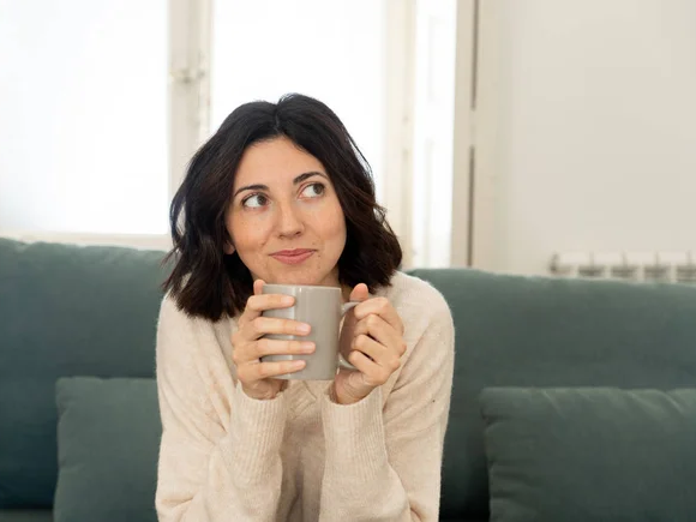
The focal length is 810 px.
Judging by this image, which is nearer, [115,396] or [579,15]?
[115,396]

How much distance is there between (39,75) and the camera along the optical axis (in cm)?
247

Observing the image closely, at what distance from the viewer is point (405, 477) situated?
1.10 m

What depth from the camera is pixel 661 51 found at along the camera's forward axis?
2.45m

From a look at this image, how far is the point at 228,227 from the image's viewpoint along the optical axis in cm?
108

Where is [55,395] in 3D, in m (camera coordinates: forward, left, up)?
(1.59, 0.57, -0.26)

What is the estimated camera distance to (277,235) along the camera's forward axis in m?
1.00

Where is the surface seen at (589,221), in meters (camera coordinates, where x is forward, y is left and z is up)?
(2.43, -0.72, 0.12)

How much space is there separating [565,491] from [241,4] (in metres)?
1.73

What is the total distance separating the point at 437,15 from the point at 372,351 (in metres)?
1.75

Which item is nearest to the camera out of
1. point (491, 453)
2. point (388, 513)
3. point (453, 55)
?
point (388, 513)

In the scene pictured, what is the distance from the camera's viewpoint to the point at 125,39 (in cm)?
249

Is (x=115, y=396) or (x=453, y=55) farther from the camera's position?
(x=453, y=55)

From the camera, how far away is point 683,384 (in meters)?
1.61

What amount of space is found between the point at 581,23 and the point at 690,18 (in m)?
0.35

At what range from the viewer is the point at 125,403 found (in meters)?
1.52

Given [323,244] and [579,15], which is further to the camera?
[579,15]

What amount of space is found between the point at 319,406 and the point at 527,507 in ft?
1.59

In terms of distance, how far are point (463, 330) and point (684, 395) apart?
0.43 m

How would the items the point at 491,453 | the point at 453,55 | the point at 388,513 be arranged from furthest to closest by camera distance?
the point at 453,55 → the point at 491,453 → the point at 388,513

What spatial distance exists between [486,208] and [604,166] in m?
0.40

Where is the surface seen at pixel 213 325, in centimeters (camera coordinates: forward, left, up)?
(118, 20, -9)

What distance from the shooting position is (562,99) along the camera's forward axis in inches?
95.1
